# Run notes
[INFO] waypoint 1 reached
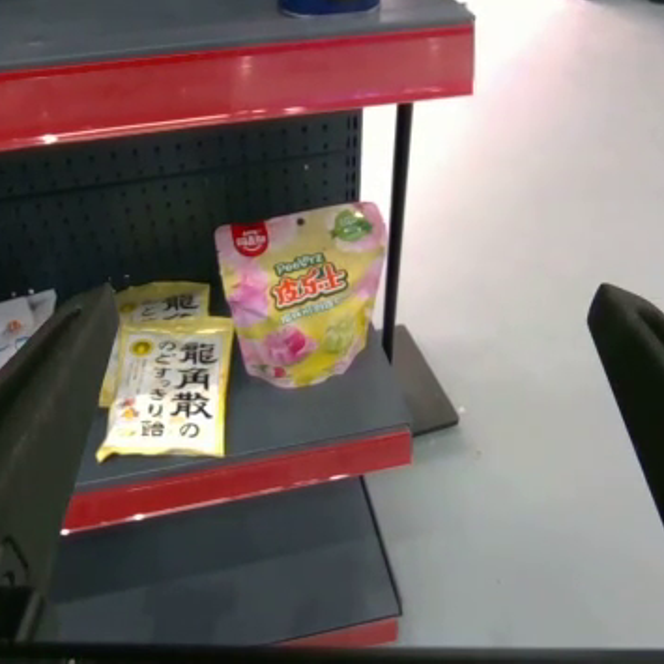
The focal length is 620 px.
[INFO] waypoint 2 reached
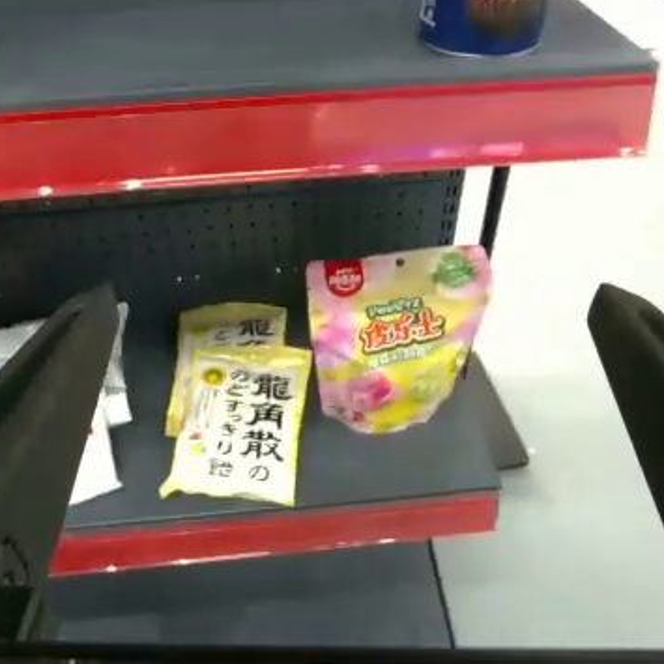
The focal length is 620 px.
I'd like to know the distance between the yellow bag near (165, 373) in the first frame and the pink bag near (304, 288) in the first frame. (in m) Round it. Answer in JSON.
{"value_m": 0.19}
